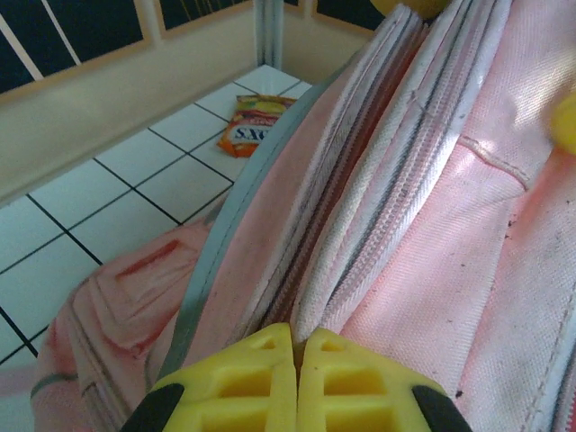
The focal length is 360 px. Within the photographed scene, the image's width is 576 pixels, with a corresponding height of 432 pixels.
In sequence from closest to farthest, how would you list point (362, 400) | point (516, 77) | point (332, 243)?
point (362, 400) → point (332, 243) → point (516, 77)

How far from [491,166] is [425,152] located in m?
0.03

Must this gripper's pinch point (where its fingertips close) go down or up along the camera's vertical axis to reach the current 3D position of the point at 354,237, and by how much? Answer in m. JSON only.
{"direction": "up", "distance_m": 0.029}

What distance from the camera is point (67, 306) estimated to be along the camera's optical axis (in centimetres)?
35.9

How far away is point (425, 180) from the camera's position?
96 millimetres

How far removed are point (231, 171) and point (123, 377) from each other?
0.999 ft

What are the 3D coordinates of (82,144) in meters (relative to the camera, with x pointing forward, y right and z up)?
(0.546, -0.315, 0.114)

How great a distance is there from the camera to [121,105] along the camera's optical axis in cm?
56.9

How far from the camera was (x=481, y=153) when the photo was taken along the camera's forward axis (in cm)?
10.8

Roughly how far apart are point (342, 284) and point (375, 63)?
7.4cm

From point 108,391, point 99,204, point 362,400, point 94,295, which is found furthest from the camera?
point 99,204

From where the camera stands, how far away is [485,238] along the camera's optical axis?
0.347ft

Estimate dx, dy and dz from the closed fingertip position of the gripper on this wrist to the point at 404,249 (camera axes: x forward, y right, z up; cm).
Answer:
(0.6, 3.2, 2.5)

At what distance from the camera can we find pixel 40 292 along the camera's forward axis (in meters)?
0.39

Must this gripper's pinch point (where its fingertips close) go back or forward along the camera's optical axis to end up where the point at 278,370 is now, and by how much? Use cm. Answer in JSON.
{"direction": "back", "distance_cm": 2.5}

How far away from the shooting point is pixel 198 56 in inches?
25.34

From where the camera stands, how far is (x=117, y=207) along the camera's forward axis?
0.47 meters

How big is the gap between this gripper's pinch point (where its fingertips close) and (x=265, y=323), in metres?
0.01

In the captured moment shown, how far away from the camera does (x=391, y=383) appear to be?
0.07 m

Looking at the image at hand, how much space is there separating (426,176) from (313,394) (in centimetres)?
6.4

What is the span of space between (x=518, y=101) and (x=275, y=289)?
9.7 centimetres

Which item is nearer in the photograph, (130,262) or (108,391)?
(108,391)

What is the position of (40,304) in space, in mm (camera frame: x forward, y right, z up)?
(379, -265, -93)

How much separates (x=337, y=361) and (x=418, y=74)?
0.273 feet

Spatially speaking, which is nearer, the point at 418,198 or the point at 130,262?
the point at 418,198

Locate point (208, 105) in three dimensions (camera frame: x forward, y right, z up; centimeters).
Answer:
(63.2, -13.9, 20.0)

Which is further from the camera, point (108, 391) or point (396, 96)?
point (108, 391)
